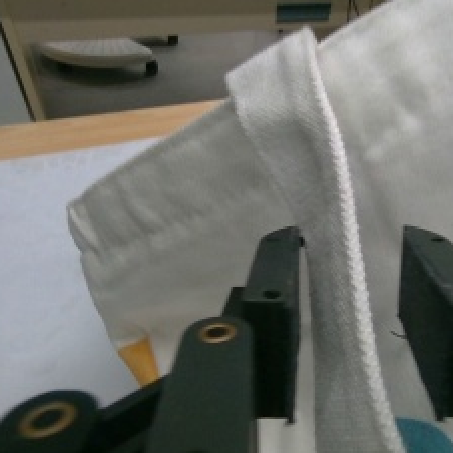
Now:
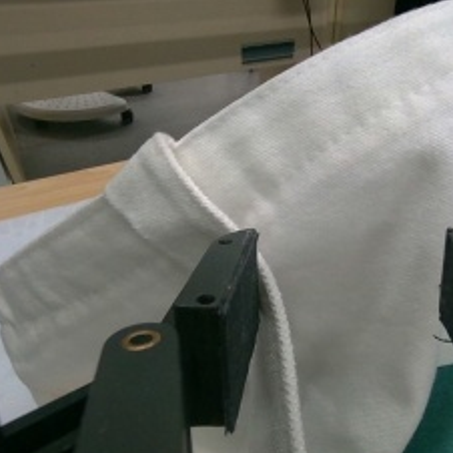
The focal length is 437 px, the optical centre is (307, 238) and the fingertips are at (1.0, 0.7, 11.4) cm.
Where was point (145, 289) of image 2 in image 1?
[254, 213]
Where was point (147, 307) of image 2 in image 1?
[252, 234]
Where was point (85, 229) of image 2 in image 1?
[202, 140]
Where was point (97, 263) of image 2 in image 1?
[207, 180]
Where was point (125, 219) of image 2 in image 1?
[246, 130]
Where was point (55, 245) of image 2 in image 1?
[165, 158]
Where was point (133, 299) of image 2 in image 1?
[239, 224]
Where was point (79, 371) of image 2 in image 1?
[166, 302]
